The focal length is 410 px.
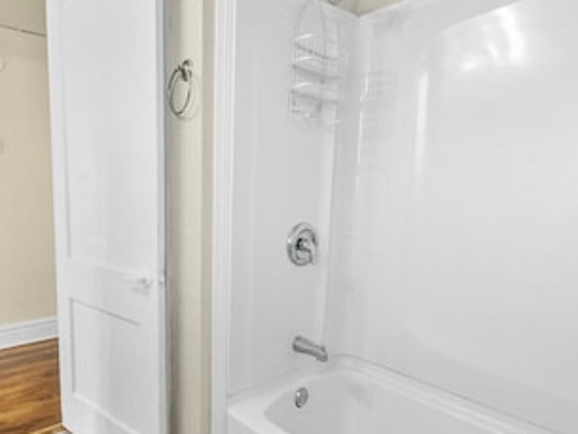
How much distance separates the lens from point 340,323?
1977 mm

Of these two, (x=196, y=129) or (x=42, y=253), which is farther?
(x=42, y=253)

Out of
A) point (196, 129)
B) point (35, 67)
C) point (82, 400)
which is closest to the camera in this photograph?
point (196, 129)

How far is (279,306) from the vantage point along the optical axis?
1671 millimetres

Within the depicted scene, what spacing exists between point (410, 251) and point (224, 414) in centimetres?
97

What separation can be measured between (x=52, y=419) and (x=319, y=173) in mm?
1726

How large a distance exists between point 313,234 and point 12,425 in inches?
66.0

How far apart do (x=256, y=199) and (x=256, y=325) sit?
47cm

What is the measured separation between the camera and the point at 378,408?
5.95ft

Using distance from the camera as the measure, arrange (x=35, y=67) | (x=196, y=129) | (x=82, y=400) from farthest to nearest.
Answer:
1. (x=35, y=67)
2. (x=82, y=400)
3. (x=196, y=129)

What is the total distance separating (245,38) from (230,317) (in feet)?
3.13

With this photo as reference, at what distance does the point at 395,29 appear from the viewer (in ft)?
6.06

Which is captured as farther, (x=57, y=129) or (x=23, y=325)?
(x=23, y=325)

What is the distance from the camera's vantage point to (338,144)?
1.88 m

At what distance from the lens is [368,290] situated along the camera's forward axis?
6.36 ft

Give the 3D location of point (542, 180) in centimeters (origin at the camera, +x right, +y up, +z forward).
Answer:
(75, 11, 160)

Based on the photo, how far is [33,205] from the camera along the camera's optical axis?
249 cm

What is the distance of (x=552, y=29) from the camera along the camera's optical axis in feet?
5.14

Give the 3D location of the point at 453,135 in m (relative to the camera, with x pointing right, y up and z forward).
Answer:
(0.54, 0.29, 1.75)

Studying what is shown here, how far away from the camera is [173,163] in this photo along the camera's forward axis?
1.43m

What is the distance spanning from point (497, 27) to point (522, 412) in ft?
4.24

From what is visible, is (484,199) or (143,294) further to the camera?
(484,199)

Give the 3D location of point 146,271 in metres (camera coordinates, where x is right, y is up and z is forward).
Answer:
(-0.51, -0.19, 1.35)
